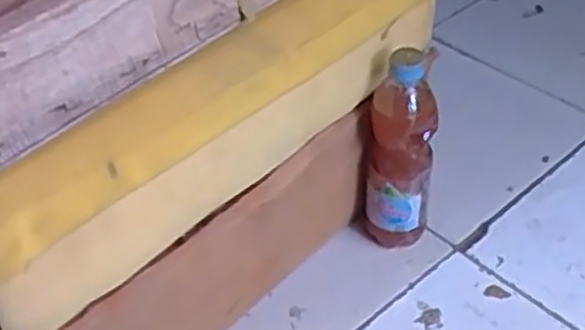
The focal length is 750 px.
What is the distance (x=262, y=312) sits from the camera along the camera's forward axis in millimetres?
777

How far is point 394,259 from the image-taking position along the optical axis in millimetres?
821

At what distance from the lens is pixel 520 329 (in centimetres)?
75.1

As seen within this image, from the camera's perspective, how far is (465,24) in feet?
3.779

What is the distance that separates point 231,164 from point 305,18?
13.7cm

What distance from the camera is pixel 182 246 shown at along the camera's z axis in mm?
627

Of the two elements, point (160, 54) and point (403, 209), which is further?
point (403, 209)

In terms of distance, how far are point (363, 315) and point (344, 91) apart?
0.757 ft

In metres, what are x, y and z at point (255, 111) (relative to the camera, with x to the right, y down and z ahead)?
(-0.031, -0.044, 0.617)

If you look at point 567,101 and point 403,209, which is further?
point 567,101

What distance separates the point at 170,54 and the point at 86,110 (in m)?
0.078

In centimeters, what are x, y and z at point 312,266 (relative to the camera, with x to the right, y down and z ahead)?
(2.2, 11.0, 82.1)

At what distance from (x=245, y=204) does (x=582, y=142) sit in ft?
1.590

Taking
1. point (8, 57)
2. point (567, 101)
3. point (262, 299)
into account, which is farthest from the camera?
point (567, 101)

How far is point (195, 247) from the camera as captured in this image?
2.100ft

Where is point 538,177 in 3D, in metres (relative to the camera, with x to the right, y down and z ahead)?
(0.287, 0.015, 0.898)

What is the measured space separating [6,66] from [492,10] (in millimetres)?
882

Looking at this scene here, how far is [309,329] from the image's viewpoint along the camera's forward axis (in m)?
0.761

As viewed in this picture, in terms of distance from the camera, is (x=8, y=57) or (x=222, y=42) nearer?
(x=8, y=57)

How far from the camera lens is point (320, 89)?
67.8cm

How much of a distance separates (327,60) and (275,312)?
273 mm

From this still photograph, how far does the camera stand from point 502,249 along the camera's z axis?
82.3cm

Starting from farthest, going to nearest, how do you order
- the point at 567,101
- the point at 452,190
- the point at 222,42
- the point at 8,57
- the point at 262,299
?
1. the point at 567,101
2. the point at 452,190
3. the point at 262,299
4. the point at 222,42
5. the point at 8,57
